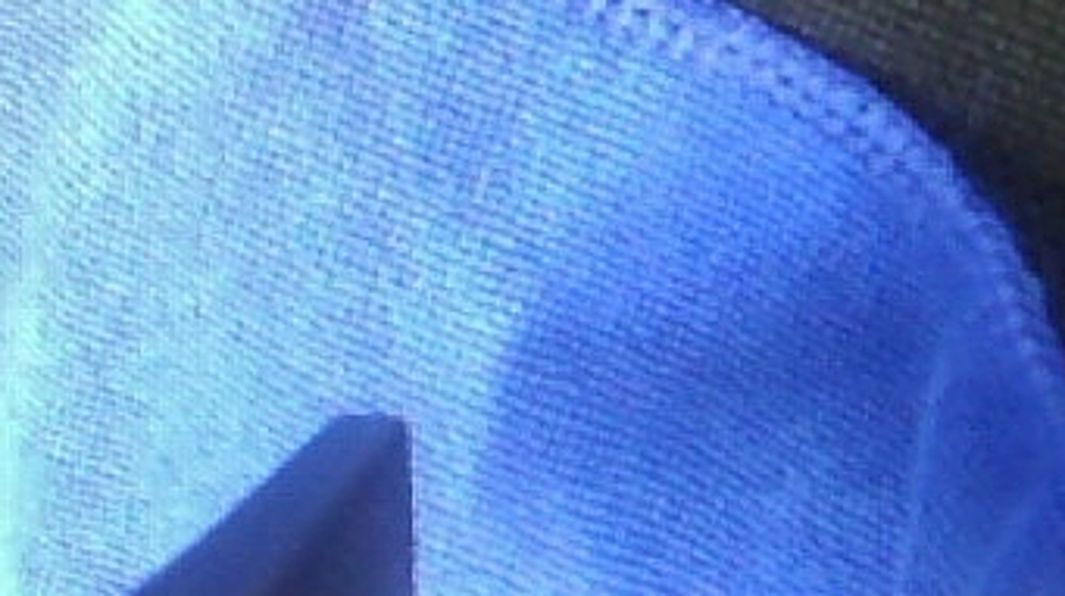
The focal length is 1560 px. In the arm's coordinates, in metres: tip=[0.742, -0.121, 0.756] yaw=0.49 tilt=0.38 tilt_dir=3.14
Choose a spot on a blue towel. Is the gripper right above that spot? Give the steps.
Blue towel: at (185, 129)
Where the gripper would land: (760, 506)
Gap right in the picture ≈ -0.053 m
Gap up in the picture ≈ 0.026 m
Picture right, in the arm's axes = (cos(yaw), sin(yaw)) = (cos(0.49), sin(0.49)) = (0.882, 0.471)
Picture up, in the arm's axes = (-sin(yaw), cos(yaw)) = (-0.471, 0.882)
Move = gap right · picture right + gap up · picture up = -0.053 · (0.882, 0.471) + 0.026 · (-0.471, 0.882) = (-0.059, -0.002) m
Goal = tip + move = (0.742, -0.121) + (-0.059, -0.002) = (0.683, -0.123) m
Length of the move = √((-0.059)² + (-0.002)²) = 0.059 m
Lined up (within 0.02 m)? 0.059 ≥ 0.02, so no
